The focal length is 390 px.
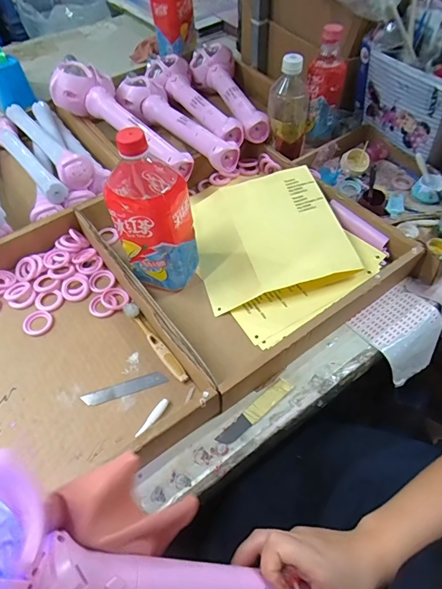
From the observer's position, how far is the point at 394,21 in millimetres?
592

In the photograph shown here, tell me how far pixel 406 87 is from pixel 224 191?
32.6cm

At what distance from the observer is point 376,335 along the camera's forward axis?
506 millimetres

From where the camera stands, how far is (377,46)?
0.613 meters

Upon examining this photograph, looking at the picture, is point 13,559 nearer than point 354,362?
Yes

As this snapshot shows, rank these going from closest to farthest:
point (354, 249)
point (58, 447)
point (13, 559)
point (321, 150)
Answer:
point (13, 559) → point (58, 447) → point (354, 249) → point (321, 150)

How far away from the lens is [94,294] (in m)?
0.549

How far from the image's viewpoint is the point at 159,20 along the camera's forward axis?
880mm

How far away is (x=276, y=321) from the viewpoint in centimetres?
51.5

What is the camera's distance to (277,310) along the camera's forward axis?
1.722 ft

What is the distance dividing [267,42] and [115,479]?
0.829m

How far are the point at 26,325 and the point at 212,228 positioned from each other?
0.953 ft

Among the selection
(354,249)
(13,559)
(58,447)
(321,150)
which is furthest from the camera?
(321,150)

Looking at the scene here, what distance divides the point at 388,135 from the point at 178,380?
566 millimetres

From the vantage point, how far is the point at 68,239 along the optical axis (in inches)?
23.14

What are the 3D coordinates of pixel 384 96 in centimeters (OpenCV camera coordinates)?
(27.3, -33.0, 64.8)

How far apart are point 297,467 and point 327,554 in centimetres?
20.9

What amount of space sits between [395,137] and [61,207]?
1.881ft

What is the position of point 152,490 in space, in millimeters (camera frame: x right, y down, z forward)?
(-71, 202, 401)

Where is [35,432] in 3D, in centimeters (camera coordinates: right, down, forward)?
(-20.8, 15.5, 43.6)

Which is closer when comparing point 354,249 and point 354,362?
point 354,362

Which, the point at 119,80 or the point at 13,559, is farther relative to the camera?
the point at 119,80

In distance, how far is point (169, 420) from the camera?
1.276 ft
